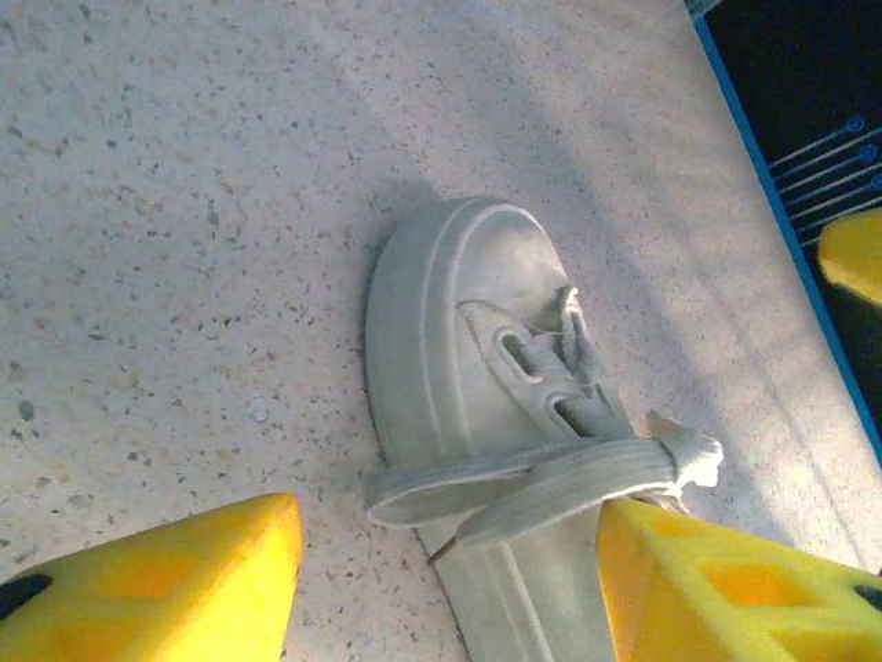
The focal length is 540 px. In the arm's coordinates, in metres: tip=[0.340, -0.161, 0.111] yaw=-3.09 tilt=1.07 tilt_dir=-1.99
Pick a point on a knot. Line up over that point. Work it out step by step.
Knot: at (678, 457)
Spot straight below the gripper: (240, 545)
Gap right in the image ≈ 0.098 m
Gap up in the image ≈ 0.025 m
Image right, in the arm's axes = (cos(yaw), sin(yaw)) = (cos(-3.09), sin(-3.09)) = (-0.999, -0.052)
Image up, in the arm's axes = (-sin(yaw), cos(yaw)) = (0.052, -0.999)
Move = gap right × image right + gap up × image up = 0.098 × (-0.999, -0.052) + 0.025 × (0.052, -0.999) = (-0.097, -0.030) m
Goal = tip + move = (0.340, -0.161) + (-0.097, -0.030) = (0.243, -0.191) m
Length of the move = √((-0.097)² + (-0.030)²) = 0.102 m
Lined up already (within 0.02 m)? 0.102 ≥ 0.02, so no
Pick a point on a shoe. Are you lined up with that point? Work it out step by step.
Shoe: at (462, 346)
Spot straight below the gripper: (240, 545)
Gap right in the image ≈ 0.051 m
Gap up in the image ≈ 0.065 m
Image right, in the arm's axes = (cos(yaw), sin(yaw)) = (cos(-3.09), sin(-3.09)) = (-0.999, -0.052)
Image up, in the arm's axes = (-sin(yaw), cos(yaw)) = (0.052, -0.999)
Move = gap right × image right + gap up × image up = 0.051 × (-0.999, -0.052) + 0.065 × (0.052, -0.999) = (-0.048, -0.068) m
Goal = tip + move = (0.340, -0.161) + (-0.048, -0.068) = (0.292, -0.229) m
Length of the move = √((-0.048)² + (-0.068)²) = 0.083 m
Lined up (within 0.02 m)? 0.083 ≥ 0.02, so no
